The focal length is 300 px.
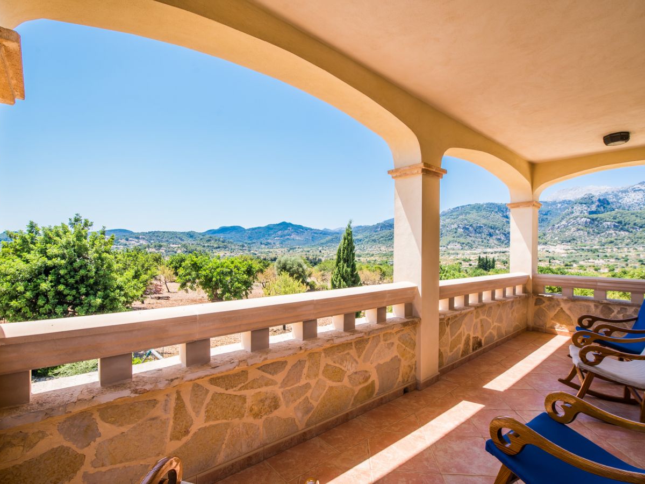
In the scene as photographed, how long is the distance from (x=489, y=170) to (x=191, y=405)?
4959 mm

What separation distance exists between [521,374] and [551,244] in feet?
40.6

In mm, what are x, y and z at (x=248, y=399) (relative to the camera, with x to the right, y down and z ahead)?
(-457, 967, 1863)

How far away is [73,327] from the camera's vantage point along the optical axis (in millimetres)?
1330

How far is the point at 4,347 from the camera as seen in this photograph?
46.8 inches

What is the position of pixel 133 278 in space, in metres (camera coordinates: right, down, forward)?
(-7.26, 1.42, 11.66)

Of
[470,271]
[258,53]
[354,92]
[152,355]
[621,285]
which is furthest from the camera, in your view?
[470,271]

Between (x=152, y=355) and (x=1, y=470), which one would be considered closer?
(x=1, y=470)

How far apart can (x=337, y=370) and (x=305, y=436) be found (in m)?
0.50

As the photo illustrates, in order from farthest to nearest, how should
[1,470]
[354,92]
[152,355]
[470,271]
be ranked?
1. [470,271]
2. [152,355]
3. [354,92]
4. [1,470]

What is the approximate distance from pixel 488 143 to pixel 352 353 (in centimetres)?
331

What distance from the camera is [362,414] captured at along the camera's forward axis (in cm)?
253

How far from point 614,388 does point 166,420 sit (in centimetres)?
417

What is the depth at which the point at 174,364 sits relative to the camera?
1.69 meters

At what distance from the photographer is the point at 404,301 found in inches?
114

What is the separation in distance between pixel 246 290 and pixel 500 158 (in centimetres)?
1266

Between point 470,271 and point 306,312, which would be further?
point 470,271

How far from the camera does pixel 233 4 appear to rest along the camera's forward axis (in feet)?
5.79

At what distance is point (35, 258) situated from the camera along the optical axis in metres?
8.39

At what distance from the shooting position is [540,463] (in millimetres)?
1283

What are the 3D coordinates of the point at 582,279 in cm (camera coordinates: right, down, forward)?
(395, 57, 458)

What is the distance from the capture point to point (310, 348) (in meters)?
2.11

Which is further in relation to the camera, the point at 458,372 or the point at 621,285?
the point at 621,285
